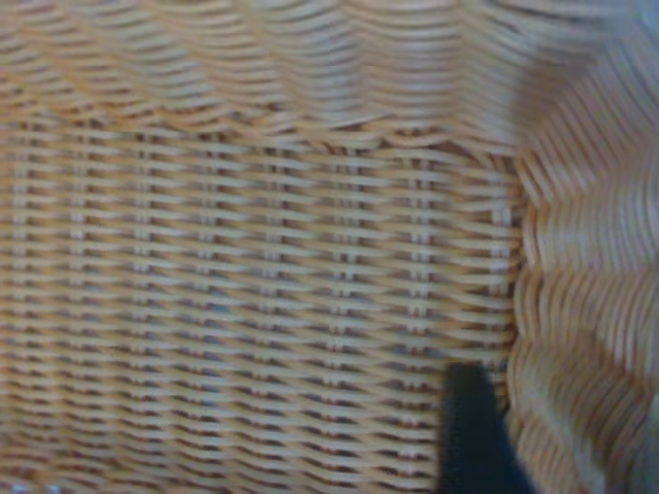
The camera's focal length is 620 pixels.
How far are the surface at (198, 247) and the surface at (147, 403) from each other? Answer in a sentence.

As the crow flies, the surface at (198, 247) to the surface at (147, 403) is 6.4cm.

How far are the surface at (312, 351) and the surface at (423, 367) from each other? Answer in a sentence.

As the crow flies, the surface at (312, 351) to the surface at (423, 367) is 3.7cm.

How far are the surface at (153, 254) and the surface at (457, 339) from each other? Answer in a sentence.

As the crow flies, the surface at (153, 254) to the surface at (457, 339) is 10.8cm.

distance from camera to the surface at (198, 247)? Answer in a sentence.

The surface at (198, 247) has a depth from the camera of 21.4cm.

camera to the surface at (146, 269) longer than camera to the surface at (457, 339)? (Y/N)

Y

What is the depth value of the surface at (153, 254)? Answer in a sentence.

The depth at the surface at (153, 254) is 22.0cm.

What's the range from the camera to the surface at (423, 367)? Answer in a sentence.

Measured from the camera, the surface at (423, 367) is 19.7cm away.

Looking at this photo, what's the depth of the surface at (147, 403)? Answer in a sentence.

From the viewpoint of this photo, the surface at (147, 403) is 23.2cm away.

